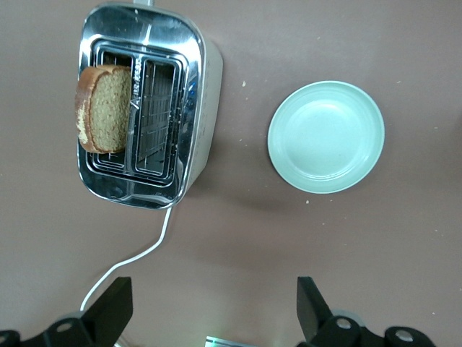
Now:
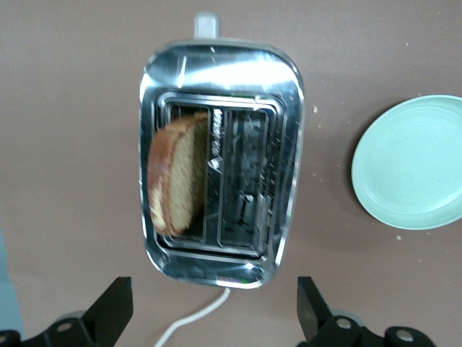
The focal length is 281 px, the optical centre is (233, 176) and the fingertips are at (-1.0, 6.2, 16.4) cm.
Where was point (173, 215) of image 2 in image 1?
[96, 134]
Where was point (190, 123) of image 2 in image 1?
[119, 68]
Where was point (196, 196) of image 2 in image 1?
[123, 131]
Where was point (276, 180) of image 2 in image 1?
[181, 120]
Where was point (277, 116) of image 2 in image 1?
[182, 68]
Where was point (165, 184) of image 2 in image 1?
[87, 106]
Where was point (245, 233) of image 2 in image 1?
[158, 164]
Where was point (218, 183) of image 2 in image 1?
[136, 117]
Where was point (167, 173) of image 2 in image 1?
[90, 98]
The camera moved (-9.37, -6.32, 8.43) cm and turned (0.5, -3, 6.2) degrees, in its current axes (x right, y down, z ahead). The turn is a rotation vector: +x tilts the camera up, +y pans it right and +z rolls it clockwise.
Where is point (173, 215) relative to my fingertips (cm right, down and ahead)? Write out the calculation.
In image 1: (96, 134)
Lens distortion: small
Corrected for the turn = (96, 134) rotated by (-0.5, 3, -6.2) degrees = (110, 151)
Disparity in y = 151 - 215 = -64 px
Pixels from centre = 151 - 176 = -25 px
Depth = (focal length · move down - pixels from centre · move ahead) / disparity = (281 · (-6.32) - (-25) · 8.43) / (-64) = (-1775.92 - (-210.75)) / (-64) = -1565.17 / (-64) = 24.5 cm
Right of the camera = (x - centre x) · depth / focal length = (173 - 233) · 24.5 / 281 = -5.2 cm
Down from the camera = (y - centre y) · depth / focal length = (215 - 176) · 24.5 / 281 = 3.4 cm
Offset = (right, down, depth) - fingertips = (-5.2, 3.4, 24.5) - (-1.0, 6.2, 16.4) = (-4.2, -2.8, 8.1) cm
Between the fingers? no
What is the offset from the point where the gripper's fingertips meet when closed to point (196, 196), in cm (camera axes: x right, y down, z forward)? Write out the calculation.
In image 1: (123, 131)
Lens distortion: small
Corrected for the turn = (123, 131) rotated by (-0.5, 3, -6.2) degrees = (136, 145)
Disparity in x = 136 - 196 = -60 px
Pixels from centre = 136 - 233 = -97 px
Depth = (focal length · move right - pixels from centre · move ahead) / disparity = (281 · (-9.37) - (-97) · 8.43) / (-60) = (-2632.97 - (-817.71)) / (-60) = -1815.26 / (-60) = 30.3 cm
Right of the camera = (x - centre x) · depth / focal length = (196 - 233) · 30.3 / 281 = -4.0 cm
Down from the camera = (y - centre y) · depth / focal length = (196 - 176) · 30.3 / 281 = 2.2 cm
Offset = (right, down, depth) - fingertips = (-4.0, 2.2, 30.3) - (-1.0, 6.2, 16.4) = (-3.0, -4.0, 13.9) cm
Between the fingers? no
